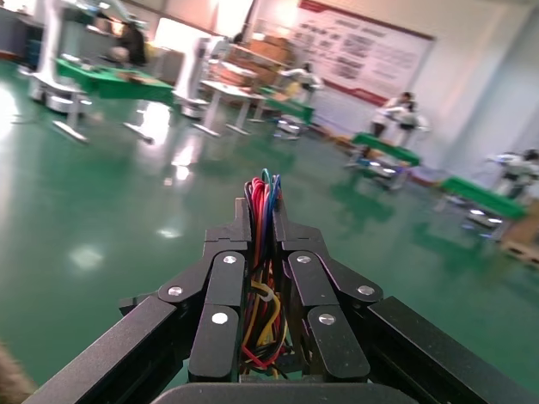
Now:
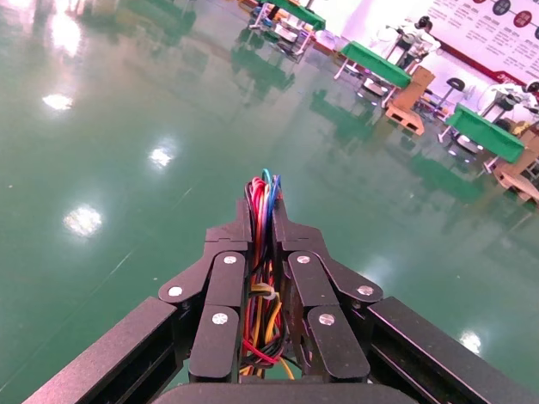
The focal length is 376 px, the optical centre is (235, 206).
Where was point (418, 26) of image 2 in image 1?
[525, 158]
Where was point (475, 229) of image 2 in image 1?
out of view
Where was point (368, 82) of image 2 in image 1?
[473, 214]
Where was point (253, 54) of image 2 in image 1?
[350, 189]
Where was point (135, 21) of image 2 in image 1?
[242, 165]
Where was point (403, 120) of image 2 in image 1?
[524, 254]
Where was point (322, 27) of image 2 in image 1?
[419, 164]
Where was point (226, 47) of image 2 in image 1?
[324, 184]
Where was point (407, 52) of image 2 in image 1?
[514, 182]
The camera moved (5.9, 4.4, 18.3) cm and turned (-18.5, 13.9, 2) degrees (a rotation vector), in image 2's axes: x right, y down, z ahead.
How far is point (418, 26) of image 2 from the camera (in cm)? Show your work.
Same point in image 1: (525, 158)
Lens distortion: small
Corrected for the turn = (525, 158) rotated by (18.5, -13.9, -2) degrees = (416, 33)
Disparity in y = 33 - 26 = 7 px, too small to triangulate
Estimated depth ≈ 600.1 cm
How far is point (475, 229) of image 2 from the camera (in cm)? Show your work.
Same point in image 1: out of view, so can't triangulate
Estimated depth ≈ 354.0 cm
